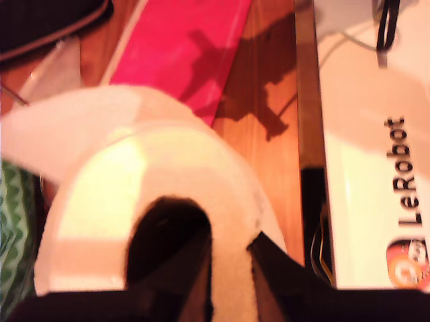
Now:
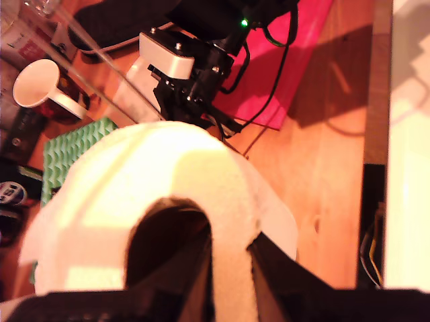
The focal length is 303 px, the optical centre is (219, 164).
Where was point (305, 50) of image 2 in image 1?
[228, 48]
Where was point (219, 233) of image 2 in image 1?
moved
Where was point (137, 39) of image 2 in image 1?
[35, 44]
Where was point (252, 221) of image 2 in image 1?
moved
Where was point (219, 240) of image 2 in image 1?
moved
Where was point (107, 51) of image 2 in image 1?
[1, 62]
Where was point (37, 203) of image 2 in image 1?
out of view
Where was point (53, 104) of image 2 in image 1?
out of view
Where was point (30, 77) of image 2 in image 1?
out of view
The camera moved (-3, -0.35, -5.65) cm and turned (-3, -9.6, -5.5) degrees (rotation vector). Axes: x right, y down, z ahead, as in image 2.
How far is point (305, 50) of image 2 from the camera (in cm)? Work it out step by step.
Same point in image 1: (228, 48)
Lens distortion: small
With the camera's turn undone = (228, 48) rotated by (3, 9.6, 5.5) degrees = (293, 30)
Shift in y = 30 - 50 = -20 px
Pixels from centre = 30 - 164 = -134 px
Depth = (focal length · move down - pixels from centre · move ahead) / shift = (303 · (-0.35) - (-134) · (-5.65)) / (-20) = (-106.05 - 757.1) / (-20) = -863.15 / (-20) = 43.2 cm
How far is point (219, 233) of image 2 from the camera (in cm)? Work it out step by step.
Same point in image 1: it moved, so can't triangulate
Estimated depth ≈ 10.6 cm
